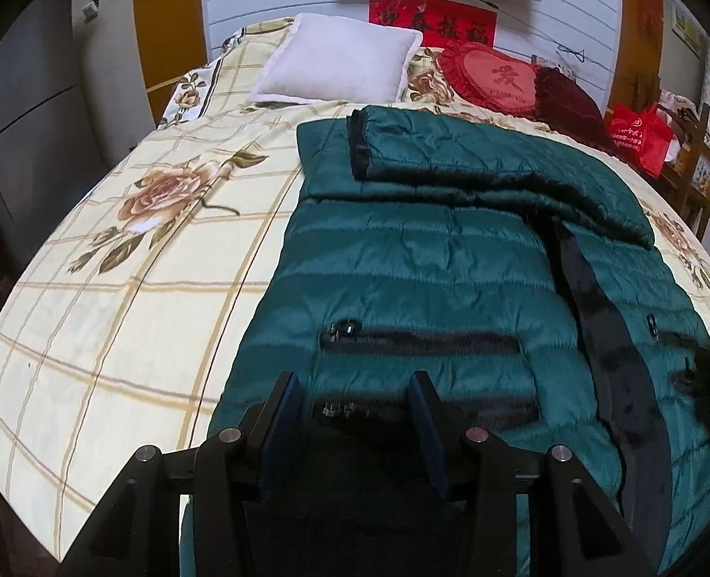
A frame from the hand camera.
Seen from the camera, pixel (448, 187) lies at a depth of 23.4 centimeters.
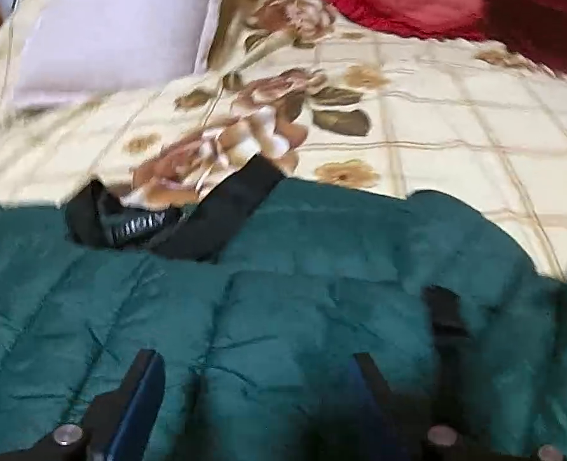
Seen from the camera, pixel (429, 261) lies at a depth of 18.6 centimeters.
